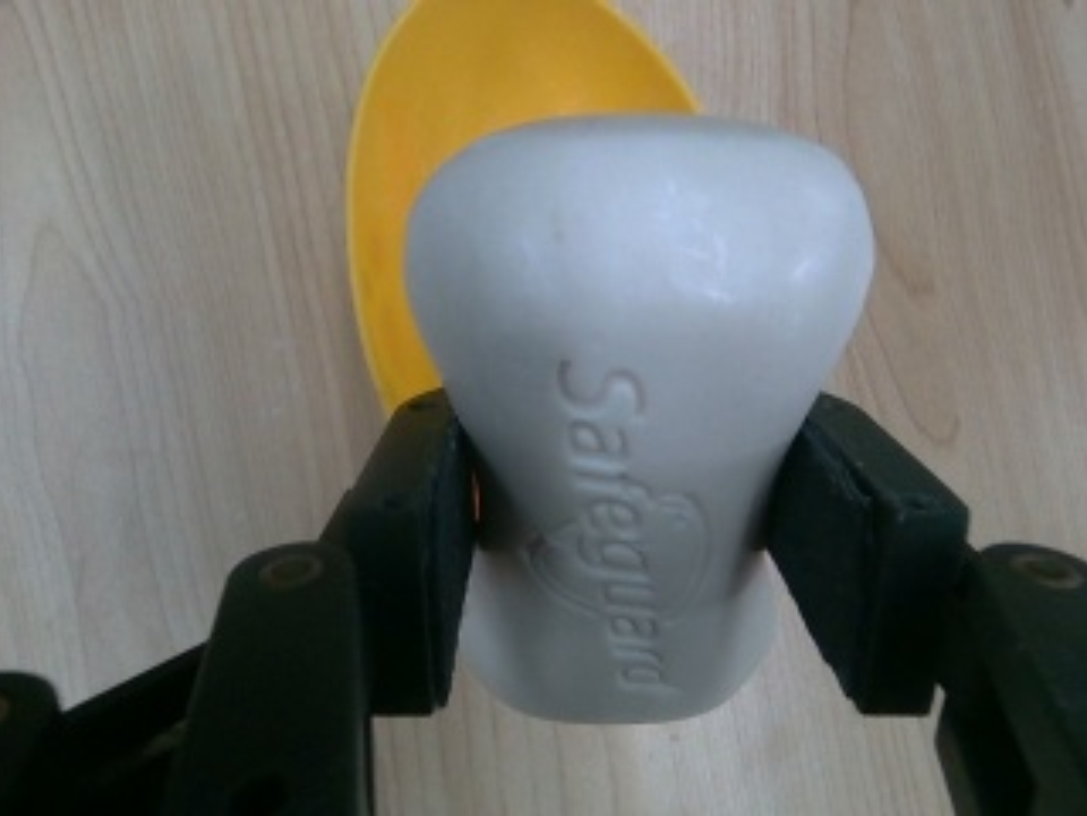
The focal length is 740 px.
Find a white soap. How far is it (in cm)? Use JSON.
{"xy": [640, 246], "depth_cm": 7.0}
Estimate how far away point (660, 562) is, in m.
0.085
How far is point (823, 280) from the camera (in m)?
0.074
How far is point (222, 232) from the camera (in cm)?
18.7
